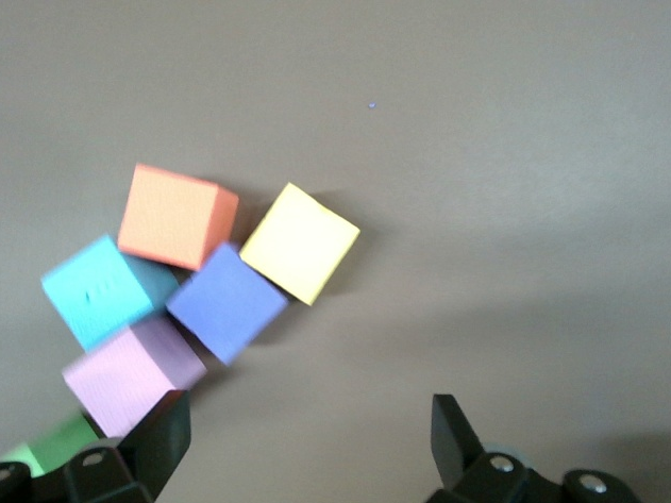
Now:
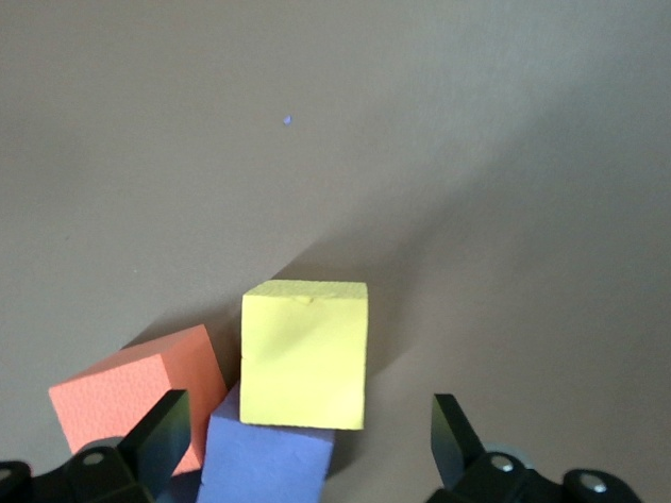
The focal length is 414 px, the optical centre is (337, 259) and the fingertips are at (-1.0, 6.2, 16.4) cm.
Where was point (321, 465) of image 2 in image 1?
[270, 311]
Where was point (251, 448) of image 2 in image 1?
[235, 276]
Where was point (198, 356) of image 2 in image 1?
[226, 212]
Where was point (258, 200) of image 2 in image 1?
[323, 142]
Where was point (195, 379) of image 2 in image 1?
[220, 220]
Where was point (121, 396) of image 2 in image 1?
[178, 198]
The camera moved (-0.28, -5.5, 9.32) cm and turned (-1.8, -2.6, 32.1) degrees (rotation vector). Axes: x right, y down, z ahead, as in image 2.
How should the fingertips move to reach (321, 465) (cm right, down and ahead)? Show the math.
Same point in image 1: (270, 311)
Lens distortion: small
Corrected for the turn = (270, 311) rotated by (1.8, 2.6, -32.1) degrees = (322, 321)
Shift in y = 321 − 465 = -144 px
Pixels from centre = 321 − 259 = 62 px
Depth = (focal length × move down − pixels from centre × move ahead) / shift = (414 × (-5.5) − 62 × 9.32) / (-144) = (-2277 − 577.84) / (-144) = -2854.84 / (-144) = 19.8 cm
Right of the camera = (x − centre x) × depth / focal length = (321 − 337) × 19.8 / 414 = -0.8 cm
Down from the camera = (y − centre y) × depth / focal length = (465 − 259) × 19.8 / 414 = 9.9 cm
Offset = (right, down, depth) − fingertips = (-0.8, 9.9, 19.8) − (-1.0, 6.2, 16.4) = (0.2, 3.7, 3.4) cm
Between the fingers? no
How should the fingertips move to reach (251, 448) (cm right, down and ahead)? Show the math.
Same point in image 1: (235, 276)
Lens distortion: small
Corrected for the turn = (235, 276) rotated by (1.8, 2.6, -32.1) degrees = (275, 309)
Shift in y = 309 − 448 = -139 px
Pixels from centre = 309 − 259 = 50 px
Depth = (focal length × move down − pixels from centre × move ahead) / shift = (414 × (-5.5) − 50 × 9.32) / (-139) = (-2277 − 466) / (-139) = -2743 / (-139) = 19.7 cm
Right of the camera = (x − centre x) × depth / focal length = (251 − 337) × 19.7 / 414 = -4.1 cm
Down from the camera = (y − centre y) × depth / focal length = (448 − 259) × 19.7 / 414 = 9.0 cm
Offset = (right, down, depth) − fingertips = (-4.1, 9.0, 19.7) − (-1.0, 6.2, 16.4) = (-3.1, 2.8, 3.3) cm
Between the fingers? no
